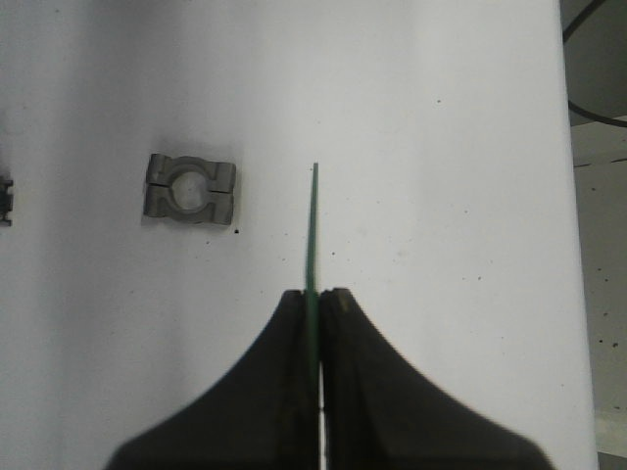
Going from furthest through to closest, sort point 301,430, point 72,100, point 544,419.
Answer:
point 72,100 > point 544,419 > point 301,430

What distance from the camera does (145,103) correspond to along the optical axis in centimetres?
30.9

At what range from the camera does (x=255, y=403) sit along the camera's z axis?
68mm

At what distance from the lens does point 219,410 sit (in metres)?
0.066

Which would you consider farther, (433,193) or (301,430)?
(433,193)

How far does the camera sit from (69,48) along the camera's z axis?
1.032ft

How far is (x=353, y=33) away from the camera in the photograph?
1.032 ft

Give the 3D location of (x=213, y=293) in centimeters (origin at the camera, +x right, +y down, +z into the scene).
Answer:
(-6.2, 4.9, 29.4)

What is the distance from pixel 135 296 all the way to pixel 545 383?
249 millimetres

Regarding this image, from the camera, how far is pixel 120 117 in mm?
308

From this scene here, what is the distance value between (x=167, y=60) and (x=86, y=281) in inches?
5.85

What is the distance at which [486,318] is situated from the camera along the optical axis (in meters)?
0.290

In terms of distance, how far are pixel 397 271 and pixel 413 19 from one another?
16.5 cm

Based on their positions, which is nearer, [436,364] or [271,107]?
[436,364]

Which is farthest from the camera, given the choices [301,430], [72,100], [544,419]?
[72,100]

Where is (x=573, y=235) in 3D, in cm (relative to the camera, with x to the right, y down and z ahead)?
(15.9, 1.4, 29.6)

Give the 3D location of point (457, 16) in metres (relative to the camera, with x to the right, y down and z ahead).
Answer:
(0.093, -0.129, 0.315)

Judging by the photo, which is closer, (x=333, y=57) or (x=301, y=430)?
(x=301, y=430)

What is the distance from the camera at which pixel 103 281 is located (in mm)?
295

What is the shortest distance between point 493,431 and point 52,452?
0.996 ft

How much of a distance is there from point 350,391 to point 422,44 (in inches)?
11.00

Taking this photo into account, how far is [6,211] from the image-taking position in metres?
0.297

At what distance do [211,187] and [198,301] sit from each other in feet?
0.228
